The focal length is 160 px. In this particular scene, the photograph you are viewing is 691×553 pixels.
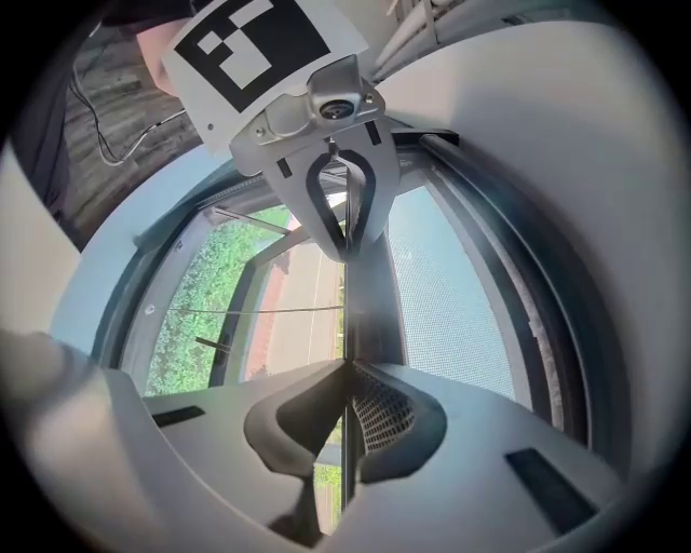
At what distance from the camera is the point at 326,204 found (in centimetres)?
12.2

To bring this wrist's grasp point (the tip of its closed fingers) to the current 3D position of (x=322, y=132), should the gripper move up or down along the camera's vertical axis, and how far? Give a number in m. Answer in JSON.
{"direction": "up", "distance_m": 0.148}

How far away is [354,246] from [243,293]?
2.100 feet

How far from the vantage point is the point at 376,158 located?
97 millimetres

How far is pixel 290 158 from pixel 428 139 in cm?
36.0

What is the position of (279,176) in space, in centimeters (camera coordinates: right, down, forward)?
(-4.7, -7.2, 9.8)

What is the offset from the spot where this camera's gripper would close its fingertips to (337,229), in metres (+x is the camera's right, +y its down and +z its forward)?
(0.000, -0.095, 0.027)

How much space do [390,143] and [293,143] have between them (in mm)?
66

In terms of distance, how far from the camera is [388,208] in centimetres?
12.1

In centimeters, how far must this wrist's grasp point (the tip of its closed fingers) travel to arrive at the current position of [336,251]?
8.5

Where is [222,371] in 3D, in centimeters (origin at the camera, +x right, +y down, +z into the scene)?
(-42.7, 31.9, 44.0)

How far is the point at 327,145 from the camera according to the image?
0.293ft

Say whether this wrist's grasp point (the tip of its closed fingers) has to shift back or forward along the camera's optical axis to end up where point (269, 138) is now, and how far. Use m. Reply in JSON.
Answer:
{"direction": "back", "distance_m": 0.026}

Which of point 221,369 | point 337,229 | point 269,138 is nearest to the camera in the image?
point 269,138

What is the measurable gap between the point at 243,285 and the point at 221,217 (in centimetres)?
28.6

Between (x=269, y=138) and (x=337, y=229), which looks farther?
(x=337, y=229)

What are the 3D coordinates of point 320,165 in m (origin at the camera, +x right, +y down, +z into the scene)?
(-0.019, -0.080, 0.101)

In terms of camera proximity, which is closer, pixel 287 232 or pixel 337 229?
pixel 337 229

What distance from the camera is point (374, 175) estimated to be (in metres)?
0.106

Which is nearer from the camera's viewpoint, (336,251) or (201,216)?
(336,251)

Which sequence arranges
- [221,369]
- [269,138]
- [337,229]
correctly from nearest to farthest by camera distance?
[269,138]
[337,229]
[221,369]

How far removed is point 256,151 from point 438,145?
344mm

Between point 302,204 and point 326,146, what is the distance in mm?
44

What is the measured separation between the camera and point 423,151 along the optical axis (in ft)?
0.938

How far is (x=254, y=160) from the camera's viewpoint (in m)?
0.089

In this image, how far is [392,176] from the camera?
0.345ft

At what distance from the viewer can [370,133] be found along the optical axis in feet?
0.288
